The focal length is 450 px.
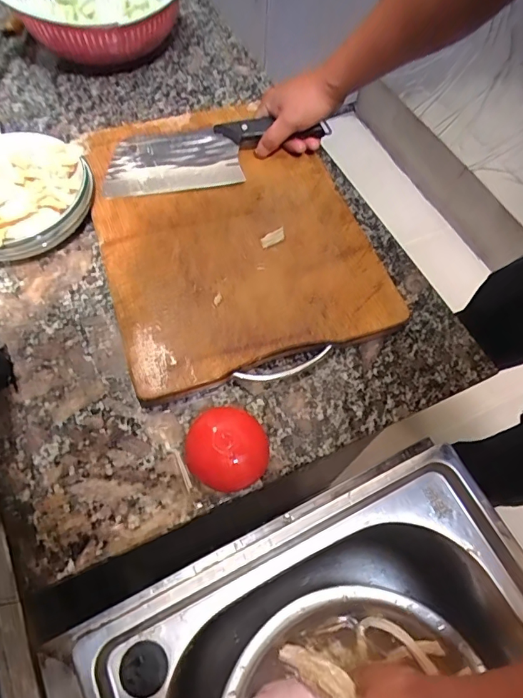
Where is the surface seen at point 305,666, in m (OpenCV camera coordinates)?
(0.047, 0.338, 0.479)

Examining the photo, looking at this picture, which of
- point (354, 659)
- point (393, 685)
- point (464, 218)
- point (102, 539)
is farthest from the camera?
point (464, 218)

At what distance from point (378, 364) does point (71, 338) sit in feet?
1.057

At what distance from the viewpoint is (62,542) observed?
38.0 cm

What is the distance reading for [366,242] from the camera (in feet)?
1.714

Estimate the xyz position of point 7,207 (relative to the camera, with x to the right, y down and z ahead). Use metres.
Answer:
(-0.261, -0.145, 0.460)

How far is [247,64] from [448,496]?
676 mm

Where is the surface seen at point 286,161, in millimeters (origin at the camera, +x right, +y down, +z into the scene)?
(32, -239, 575)

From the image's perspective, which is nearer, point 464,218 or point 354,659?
point 354,659

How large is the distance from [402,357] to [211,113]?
0.421m

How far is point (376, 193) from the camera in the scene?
1.907 meters

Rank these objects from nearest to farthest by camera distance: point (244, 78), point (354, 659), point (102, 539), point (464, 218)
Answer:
1. point (102, 539)
2. point (354, 659)
3. point (244, 78)
4. point (464, 218)

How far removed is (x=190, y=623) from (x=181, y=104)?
645mm

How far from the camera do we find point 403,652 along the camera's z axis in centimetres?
47.7

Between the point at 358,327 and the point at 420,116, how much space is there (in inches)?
52.70

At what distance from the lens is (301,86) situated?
0.527 metres

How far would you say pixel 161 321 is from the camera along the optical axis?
461 millimetres

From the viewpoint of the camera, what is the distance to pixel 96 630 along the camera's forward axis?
1.181ft

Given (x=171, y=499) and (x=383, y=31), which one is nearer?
(x=171, y=499)

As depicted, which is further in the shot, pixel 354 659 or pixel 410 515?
pixel 354 659

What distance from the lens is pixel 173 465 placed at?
0.414m

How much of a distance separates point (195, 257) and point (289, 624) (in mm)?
400

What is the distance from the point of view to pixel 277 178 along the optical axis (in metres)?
0.559
